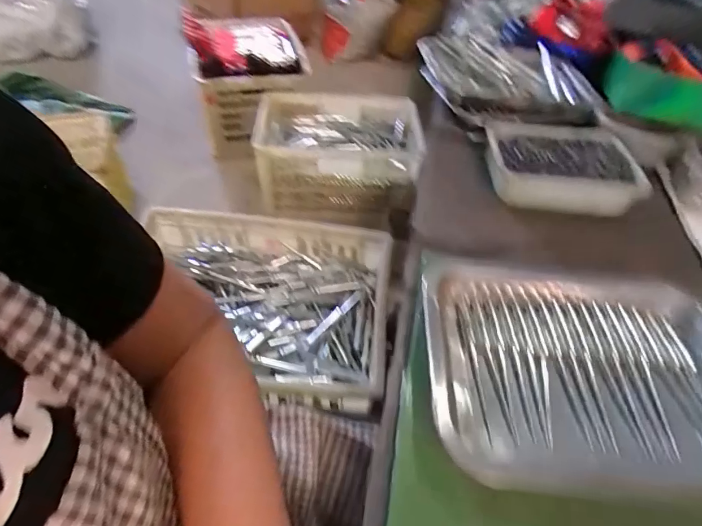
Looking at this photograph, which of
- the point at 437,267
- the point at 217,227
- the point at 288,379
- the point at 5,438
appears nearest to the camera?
the point at 5,438

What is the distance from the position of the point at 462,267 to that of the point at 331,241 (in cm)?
50.1

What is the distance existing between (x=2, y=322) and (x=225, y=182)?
4.544ft

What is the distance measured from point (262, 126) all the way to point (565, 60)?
0.814 m

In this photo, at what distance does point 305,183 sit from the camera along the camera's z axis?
120.0 cm

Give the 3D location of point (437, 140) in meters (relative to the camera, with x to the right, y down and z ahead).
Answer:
(0.132, -0.188, 0.644)

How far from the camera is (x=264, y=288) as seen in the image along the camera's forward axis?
84.8 cm

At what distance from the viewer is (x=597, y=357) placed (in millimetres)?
365

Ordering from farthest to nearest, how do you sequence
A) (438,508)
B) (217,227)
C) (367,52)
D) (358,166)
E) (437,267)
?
(367,52), (358,166), (217,227), (437,267), (438,508)

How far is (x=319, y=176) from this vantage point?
1194mm

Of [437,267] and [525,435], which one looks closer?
[525,435]

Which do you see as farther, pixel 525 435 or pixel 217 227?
pixel 217 227

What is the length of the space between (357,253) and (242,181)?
0.733m

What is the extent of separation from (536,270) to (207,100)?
1.272m

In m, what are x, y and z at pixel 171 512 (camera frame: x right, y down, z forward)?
(-0.108, 0.151, 0.253)

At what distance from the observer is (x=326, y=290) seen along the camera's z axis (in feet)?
2.750

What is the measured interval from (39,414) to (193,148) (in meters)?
1.476

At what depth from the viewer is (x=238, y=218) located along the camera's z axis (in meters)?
0.861

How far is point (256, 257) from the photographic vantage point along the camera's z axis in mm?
891

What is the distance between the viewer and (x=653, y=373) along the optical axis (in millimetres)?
351

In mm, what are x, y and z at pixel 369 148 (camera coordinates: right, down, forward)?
(57, -346, 1262)

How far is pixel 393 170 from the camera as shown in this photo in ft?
3.929

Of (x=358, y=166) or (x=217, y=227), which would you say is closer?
(x=217, y=227)
